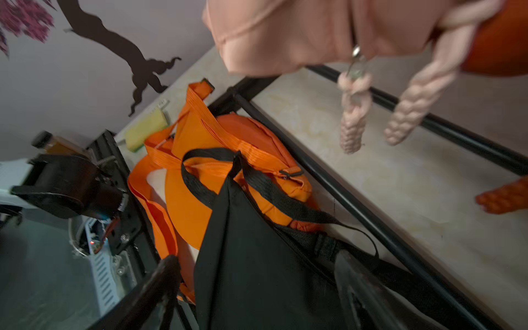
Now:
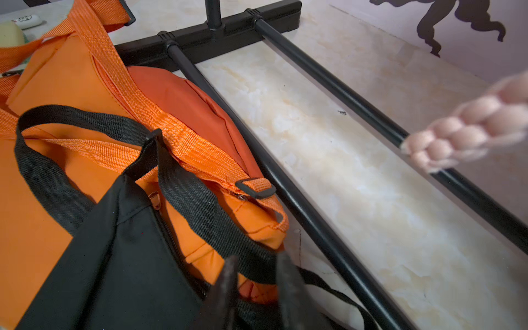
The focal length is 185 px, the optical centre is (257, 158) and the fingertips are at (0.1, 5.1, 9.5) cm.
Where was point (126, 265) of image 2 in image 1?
[237, 218]
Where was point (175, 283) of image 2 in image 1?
[259, 223]
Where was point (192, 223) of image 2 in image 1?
[262, 194]
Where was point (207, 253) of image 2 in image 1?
[271, 208]
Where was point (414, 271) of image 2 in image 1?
[432, 219]
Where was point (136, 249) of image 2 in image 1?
[239, 209]
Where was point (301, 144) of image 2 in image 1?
[332, 138]
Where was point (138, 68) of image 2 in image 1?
[222, 117]
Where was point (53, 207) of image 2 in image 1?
[200, 197]
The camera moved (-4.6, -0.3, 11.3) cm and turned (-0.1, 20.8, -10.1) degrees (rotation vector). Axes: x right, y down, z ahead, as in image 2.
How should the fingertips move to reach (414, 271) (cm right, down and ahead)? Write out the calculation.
Match in image 1: (432, 219)
Lens distortion: small
Without the rotation = (432, 219) rotated by (0.1, -20.8, 10.1) degrees = (325, 225)
Parallax in x = 325 - 414 = -89 px
Pixels from centre = 325 - 257 = 68 px
Depth = (focal length * move right - pixels from centre * move ahead) / parallax = (185 * (-4.6) - 68 * 11.3) / (-89) = (-851 - 768.4) / (-89) = -1619.4 / (-89) = 18.2 cm
Right of the camera ≈ 15.5 cm
Down from the camera ≈ 10.4 cm
From the fingertips = (right, down, depth) - fingertips = (15.5, 10.4, 18.2) - (0.1, 5.1, 9.5) = (15.4, 5.3, 8.7) cm
Would the fingertips close on that exact spot? no
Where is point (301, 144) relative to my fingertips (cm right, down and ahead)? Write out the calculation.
Match in image 1: (332, 138)
Lens distortion: small
Without the rotation = (332, 138) rotated by (0.1, -20.8, 10.1) degrees = (264, 146)
Parallax in x = 264 - 301 = -37 px
Pixels from centre = 264 - 257 = 7 px
Depth = (focal length * move right - pixels from centre * move ahead) / parallax = (185 * (-4.6) - 7 * 11.3) / (-37) = (-851 - 79.1) / (-37) = -930.1 / (-37) = 25.1 cm
Right of the camera = (x - centre x) * depth / focal length = (301 - 257) * 25.1 / 185 = 6.0 cm
Down from the camera = (y - centre y) * depth / focal length = (144 - 158) * 25.1 / 185 = -1.9 cm
From the fingertips = (right, down, depth) - fingertips = (6.0, -1.9, 25.1) - (0.1, 5.1, 9.5) = (5.9, -7.0, 15.6) cm
Would the fingertips close on that exact spot? no
